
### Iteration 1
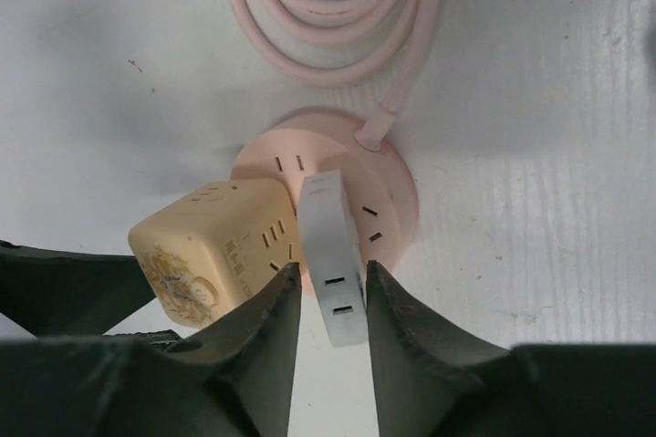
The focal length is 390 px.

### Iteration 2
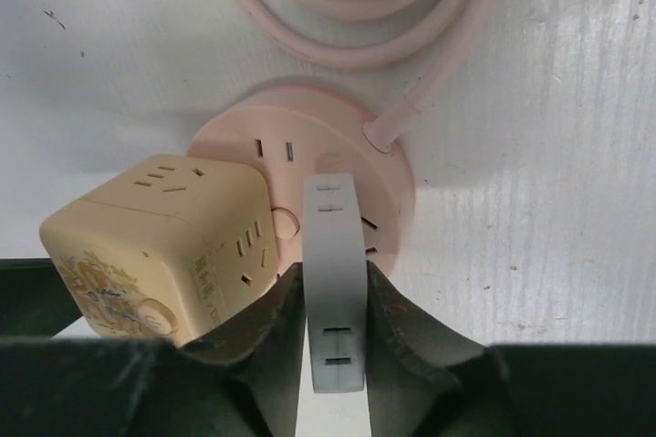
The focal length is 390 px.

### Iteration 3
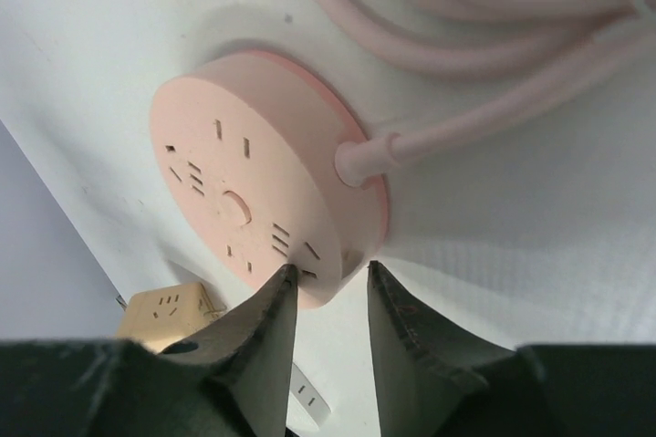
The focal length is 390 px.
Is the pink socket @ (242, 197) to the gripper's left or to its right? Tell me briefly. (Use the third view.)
That's left.
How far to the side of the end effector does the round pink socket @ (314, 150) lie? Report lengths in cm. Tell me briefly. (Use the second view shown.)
Estimate: 0.8 centimetres left.
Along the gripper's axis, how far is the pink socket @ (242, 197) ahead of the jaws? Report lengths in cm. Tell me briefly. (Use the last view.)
About 1.6 centimetres.
